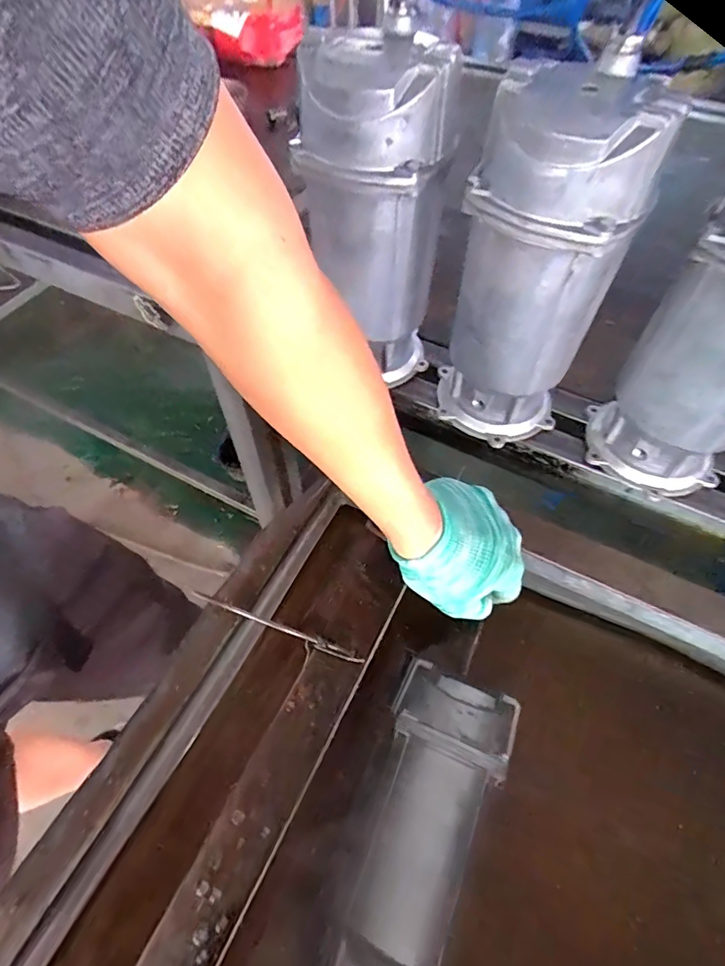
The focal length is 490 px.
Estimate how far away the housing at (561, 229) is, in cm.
43.6
